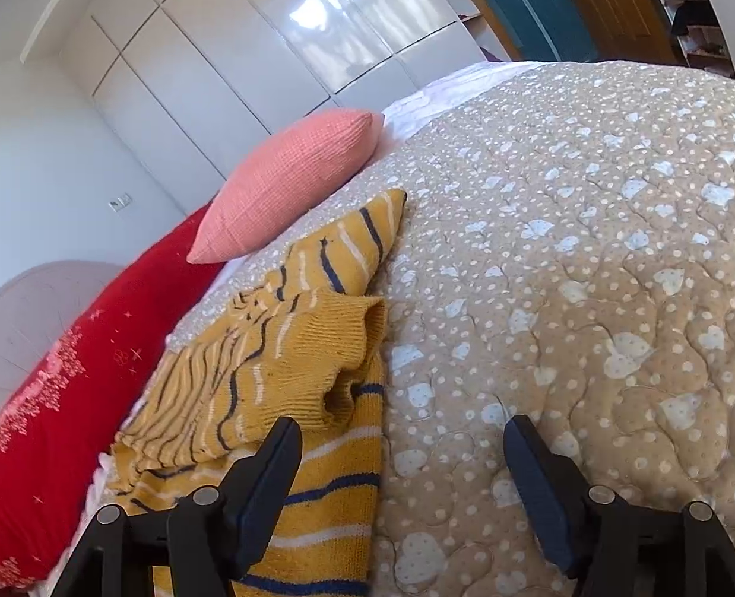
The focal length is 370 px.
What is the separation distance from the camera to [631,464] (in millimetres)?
66

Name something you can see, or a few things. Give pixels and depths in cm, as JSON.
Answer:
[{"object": "sweater", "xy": [290, 367], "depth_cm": 16.1}]

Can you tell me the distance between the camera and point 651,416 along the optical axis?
70 millimetres

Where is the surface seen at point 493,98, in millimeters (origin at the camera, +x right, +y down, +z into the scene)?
(162, -277, 420)

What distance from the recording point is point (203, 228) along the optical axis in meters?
0.607

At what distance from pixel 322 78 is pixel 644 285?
214.0 centimetres

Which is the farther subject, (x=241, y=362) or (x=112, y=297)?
(x=112, y=297)

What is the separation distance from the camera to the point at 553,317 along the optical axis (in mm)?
119

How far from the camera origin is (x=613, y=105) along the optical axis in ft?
0.658

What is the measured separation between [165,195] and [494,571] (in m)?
2.713

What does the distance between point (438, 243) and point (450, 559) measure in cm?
17.7

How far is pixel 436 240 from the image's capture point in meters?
0.224

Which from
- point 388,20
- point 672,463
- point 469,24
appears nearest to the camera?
point 672,463

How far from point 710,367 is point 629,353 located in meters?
0.027

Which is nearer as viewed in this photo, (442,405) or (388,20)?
(442,405)

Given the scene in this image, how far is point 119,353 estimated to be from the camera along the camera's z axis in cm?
56.0

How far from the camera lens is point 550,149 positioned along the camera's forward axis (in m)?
0.214

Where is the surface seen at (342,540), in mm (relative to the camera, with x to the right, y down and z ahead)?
(-10, 78, 99)
